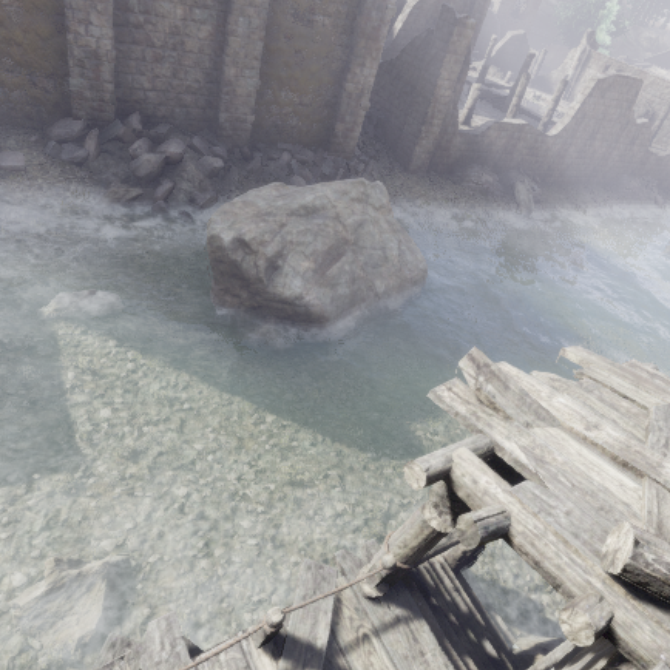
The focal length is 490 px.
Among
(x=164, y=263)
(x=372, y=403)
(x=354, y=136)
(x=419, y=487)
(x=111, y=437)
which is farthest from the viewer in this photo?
(x=354, y=136)

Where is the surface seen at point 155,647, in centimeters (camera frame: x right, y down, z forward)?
(-199, 349, 565)

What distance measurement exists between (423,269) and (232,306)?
7.65 m

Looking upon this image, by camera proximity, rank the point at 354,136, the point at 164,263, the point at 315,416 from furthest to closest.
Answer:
the point at 354,136, the point at 164,263, the point at 315,416

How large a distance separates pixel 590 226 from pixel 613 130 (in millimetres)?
7444

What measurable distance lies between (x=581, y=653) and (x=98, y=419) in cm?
970

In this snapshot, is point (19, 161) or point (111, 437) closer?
point (111, 437)

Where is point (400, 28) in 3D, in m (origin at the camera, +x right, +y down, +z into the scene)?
(4.18, -19.21, 30.57)

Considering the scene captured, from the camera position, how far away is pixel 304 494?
10.6 m

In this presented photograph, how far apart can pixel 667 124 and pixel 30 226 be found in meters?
47.1

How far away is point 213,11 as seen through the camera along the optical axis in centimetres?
1717

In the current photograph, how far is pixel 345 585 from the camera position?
607 centimetres

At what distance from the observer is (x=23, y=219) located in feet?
48.5

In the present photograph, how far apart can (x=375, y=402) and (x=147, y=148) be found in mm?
12027

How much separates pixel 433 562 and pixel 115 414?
24.0 feet

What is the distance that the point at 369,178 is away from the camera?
23588 millimetres

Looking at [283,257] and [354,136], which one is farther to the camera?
[354,136]

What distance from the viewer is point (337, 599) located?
21.2 ft

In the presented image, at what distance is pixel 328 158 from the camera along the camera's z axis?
72.7 feet

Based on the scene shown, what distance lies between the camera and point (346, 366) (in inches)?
565

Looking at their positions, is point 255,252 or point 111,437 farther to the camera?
point 255,252

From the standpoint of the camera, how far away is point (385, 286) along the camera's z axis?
1639 centimetres

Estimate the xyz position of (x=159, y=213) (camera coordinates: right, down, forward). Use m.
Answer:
(-5.86, -4.08, 16.88)
